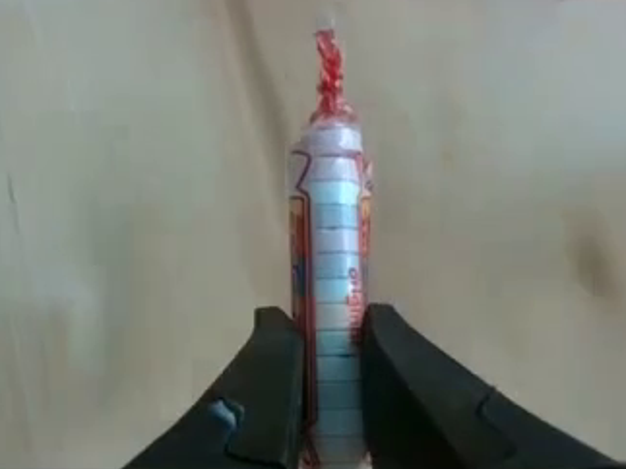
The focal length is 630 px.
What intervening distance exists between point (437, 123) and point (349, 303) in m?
0.068

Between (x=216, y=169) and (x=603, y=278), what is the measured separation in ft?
0.323

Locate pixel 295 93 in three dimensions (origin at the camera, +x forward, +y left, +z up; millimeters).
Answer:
(144, 4, 32)

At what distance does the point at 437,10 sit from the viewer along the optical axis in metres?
0.152

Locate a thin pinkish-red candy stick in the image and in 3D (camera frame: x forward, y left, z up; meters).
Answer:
(326, 330), at (0.098, -0.002, -0.015)

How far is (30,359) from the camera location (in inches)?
5.11

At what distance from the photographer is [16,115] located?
131 mm

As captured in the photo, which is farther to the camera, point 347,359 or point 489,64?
point 489,64

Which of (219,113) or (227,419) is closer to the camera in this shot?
(227,419)

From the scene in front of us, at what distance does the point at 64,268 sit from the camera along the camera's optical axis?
0.132 metres

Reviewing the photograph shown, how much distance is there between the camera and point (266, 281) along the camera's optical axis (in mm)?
141

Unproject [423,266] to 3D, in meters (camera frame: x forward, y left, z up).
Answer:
(0.149, -0.026, -0.007)

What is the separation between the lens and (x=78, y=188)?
133mm

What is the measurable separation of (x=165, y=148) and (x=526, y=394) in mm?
102

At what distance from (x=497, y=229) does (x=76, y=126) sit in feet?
0.326

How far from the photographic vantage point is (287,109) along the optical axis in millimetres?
144

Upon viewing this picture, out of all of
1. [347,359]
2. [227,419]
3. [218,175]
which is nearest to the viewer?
[227,419]

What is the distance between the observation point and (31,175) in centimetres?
13.1
